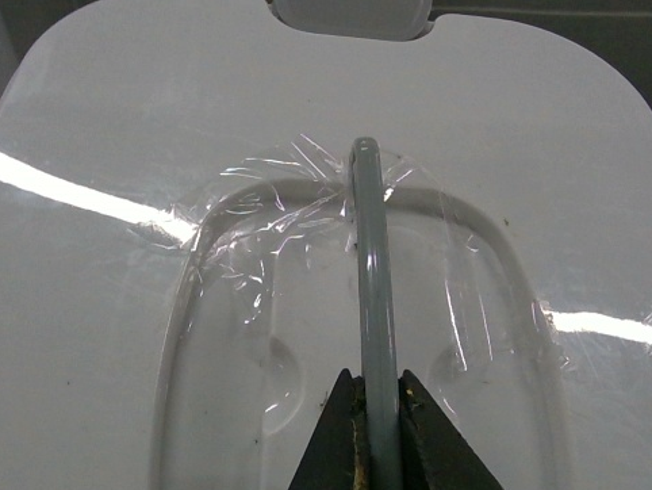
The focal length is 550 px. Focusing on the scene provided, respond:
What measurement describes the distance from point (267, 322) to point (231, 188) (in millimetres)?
42

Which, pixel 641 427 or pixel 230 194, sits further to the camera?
pixel 230 194

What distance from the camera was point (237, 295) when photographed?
0.450 feet

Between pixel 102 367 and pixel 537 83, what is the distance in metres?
0.170

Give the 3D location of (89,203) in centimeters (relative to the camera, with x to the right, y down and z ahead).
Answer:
(-6.3, -1.1, 14.7)

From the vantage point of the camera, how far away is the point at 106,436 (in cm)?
11.5

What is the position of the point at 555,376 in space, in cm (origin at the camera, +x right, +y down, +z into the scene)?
(5.6, 3.2, 13.1)

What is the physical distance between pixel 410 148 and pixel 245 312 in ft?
0.244

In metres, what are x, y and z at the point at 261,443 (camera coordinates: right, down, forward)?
(-0.014, 0.044, 0.118)

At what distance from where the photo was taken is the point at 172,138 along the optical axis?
0.536 feet

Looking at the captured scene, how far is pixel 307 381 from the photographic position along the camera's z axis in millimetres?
127

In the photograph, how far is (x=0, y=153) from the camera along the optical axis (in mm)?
155

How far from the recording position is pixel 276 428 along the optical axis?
121 millimetres

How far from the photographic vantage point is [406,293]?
142mm

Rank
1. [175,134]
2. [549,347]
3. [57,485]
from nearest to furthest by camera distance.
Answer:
1. [57,485]
2. [549,347]
3. [175,134]

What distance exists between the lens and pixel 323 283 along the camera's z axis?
14.1 cm

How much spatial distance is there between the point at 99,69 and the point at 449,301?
0.134 metres

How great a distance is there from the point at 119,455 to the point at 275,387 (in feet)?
0.118

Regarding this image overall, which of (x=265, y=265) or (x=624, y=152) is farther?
(x=624, y=152)

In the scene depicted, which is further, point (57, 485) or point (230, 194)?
point (230, 194)

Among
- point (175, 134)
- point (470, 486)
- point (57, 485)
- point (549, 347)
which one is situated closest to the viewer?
point (470, 486)

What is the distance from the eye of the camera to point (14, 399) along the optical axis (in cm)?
11.8

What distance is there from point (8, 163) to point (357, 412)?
12.6cm
